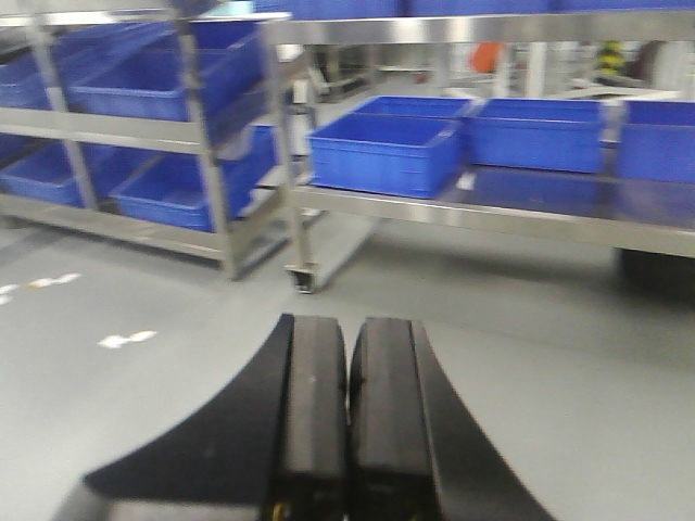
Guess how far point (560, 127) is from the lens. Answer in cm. 165.0 cm
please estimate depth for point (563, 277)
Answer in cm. 181.6 cm
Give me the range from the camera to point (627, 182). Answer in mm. 1556 mm
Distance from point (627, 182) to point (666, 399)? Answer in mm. 604 mm
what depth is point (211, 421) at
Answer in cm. 8.2 cm
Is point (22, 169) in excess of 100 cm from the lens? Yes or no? Yes
